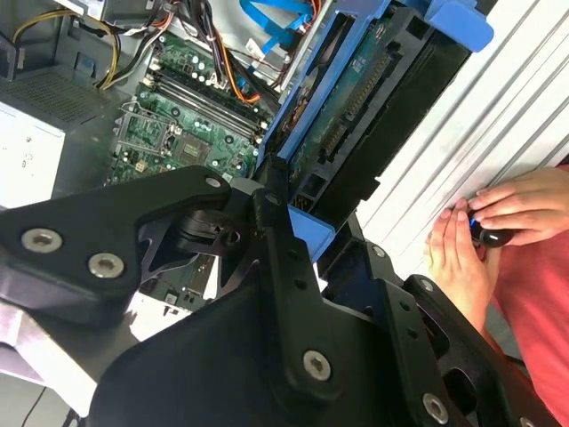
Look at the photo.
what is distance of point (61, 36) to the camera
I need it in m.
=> Approximately 0.419 metres.
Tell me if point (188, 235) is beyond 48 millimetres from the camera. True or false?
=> True.
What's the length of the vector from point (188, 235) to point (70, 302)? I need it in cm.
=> Approximately 4.7 centimetres.
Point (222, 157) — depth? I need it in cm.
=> Approximately 47.8 centimetres.
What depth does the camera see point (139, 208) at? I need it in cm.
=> Approximately 8.7 centimetres.
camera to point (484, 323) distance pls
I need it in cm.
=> Approximately 56.4 centimetres.
